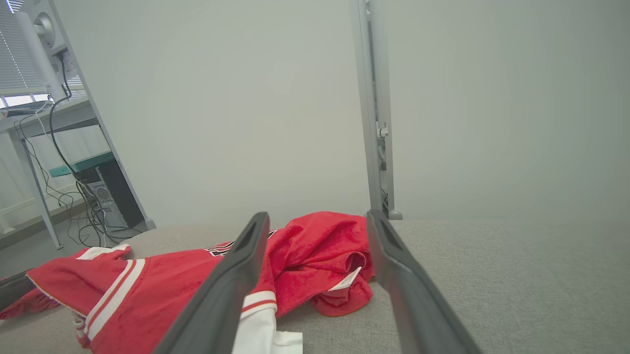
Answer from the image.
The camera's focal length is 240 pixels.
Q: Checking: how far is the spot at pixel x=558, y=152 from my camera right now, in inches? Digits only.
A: 20.4
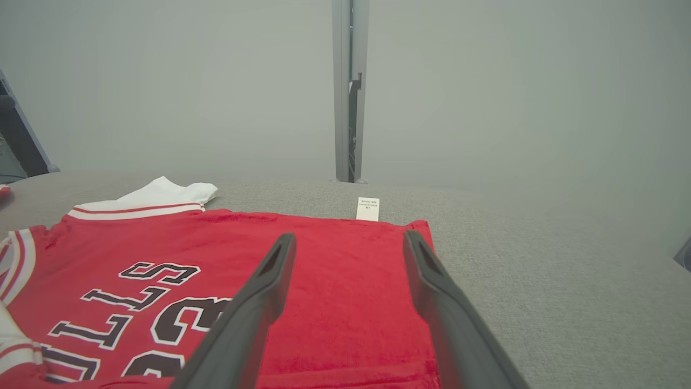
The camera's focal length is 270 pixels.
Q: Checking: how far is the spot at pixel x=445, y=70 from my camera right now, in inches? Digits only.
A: 21.7
